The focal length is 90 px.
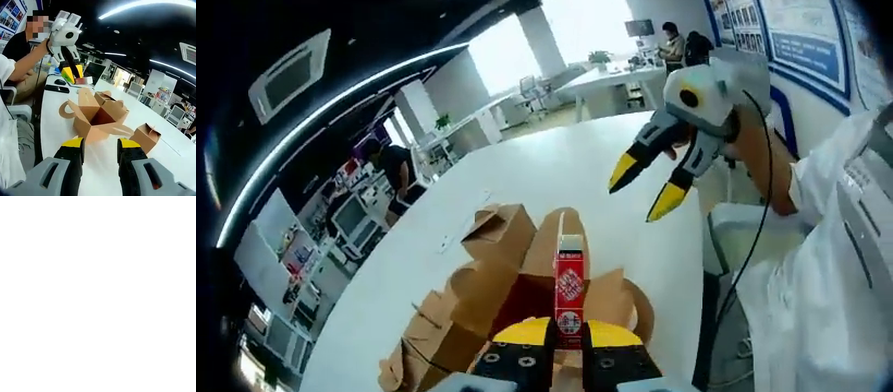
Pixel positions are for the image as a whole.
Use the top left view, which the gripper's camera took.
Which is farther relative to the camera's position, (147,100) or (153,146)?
(147,100)

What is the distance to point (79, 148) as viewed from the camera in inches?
3.13

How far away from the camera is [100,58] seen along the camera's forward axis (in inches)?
215.50

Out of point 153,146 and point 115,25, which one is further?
point 115,25

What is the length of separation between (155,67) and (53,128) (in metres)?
5.73

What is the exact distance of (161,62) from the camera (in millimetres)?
3021

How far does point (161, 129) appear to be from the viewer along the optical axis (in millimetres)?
504

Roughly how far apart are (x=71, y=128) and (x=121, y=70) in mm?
5622

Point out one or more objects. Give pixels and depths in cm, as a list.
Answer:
- closed box [145, 137]: 23.6 cm

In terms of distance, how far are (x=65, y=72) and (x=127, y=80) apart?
18.426 ft

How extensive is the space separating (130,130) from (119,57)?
5698mm

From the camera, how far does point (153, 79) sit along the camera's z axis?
434.0cm

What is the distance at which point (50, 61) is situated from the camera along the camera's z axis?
6.011ft

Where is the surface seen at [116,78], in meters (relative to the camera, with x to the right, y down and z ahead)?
(1.188, -1.277, 5.475)

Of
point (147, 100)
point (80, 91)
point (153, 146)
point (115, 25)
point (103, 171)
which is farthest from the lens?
point (147, 100)

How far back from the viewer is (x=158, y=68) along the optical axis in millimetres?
3999

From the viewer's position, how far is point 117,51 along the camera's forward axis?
14.986ft

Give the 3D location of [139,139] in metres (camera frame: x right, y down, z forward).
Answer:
(0.146, 0.147, 0.250)
